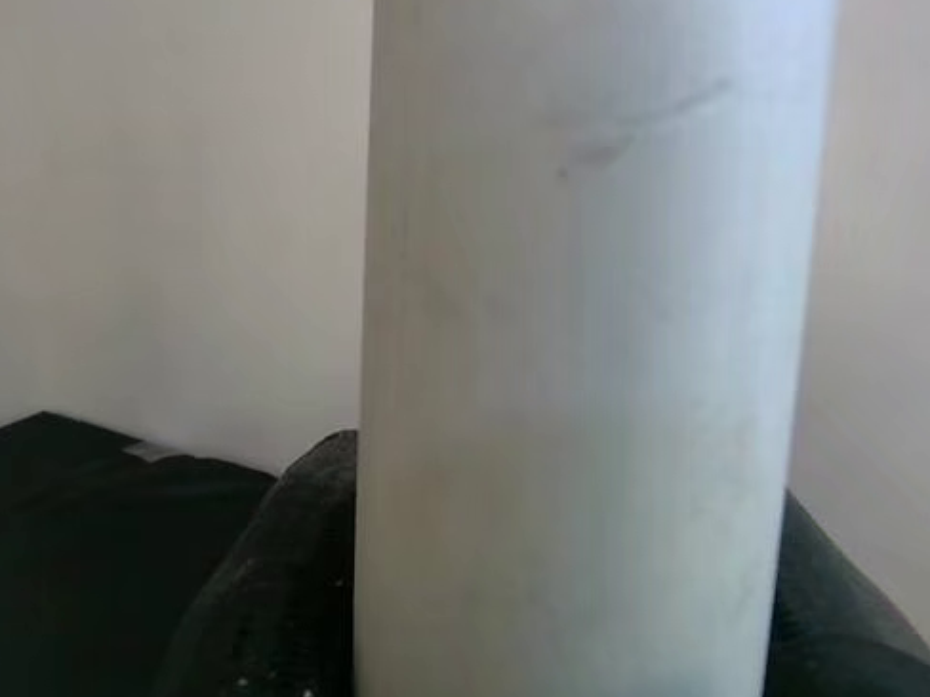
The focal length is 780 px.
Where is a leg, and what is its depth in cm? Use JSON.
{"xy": [591, 339], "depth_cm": 5.4}
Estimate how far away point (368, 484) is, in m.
0.061
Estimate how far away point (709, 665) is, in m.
0.056
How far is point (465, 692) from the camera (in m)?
0.056
